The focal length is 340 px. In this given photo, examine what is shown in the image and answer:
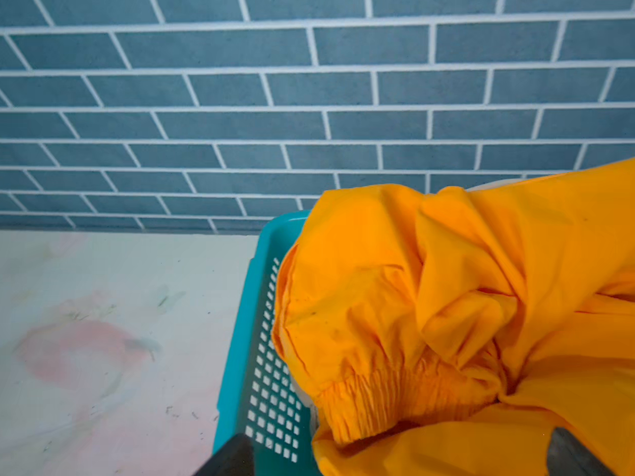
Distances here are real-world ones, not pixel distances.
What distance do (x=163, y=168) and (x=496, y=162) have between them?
1.513 ft

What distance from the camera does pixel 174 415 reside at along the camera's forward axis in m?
0.388

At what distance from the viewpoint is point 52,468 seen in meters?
0.381

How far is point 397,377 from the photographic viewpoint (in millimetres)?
259

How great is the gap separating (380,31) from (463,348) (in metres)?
0.296

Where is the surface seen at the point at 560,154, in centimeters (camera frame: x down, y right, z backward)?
(-9.6, 29.4, -36.8)

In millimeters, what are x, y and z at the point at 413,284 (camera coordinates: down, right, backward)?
(33, 71, -243)

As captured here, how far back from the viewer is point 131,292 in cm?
52.9

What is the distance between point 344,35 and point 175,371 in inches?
15.18

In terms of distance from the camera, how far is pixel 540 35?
0.301 meters

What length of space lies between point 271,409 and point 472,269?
197 millimetres

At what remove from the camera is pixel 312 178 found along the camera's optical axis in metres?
0.494

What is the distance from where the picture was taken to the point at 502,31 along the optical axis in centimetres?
31.0

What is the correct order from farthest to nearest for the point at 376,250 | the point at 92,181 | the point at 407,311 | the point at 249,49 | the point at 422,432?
the point at 92,181
the point at 249,49
the point at 376,250
the point at 407,311
the point at 422,432

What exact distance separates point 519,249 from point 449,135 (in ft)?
0.637

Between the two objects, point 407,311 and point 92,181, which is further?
point 92,181

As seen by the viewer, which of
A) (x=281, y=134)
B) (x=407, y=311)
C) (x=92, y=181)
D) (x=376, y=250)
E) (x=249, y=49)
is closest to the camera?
(x=407, y=311)

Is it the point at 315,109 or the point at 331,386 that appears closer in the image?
the point at 331,386

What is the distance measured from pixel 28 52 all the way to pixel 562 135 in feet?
2.026

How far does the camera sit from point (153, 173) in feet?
1.848

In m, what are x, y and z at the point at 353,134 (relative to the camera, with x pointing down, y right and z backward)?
(-0.120, 0.048, -0.431)

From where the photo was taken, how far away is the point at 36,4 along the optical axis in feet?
1.428

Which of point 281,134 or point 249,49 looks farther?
point 281,134
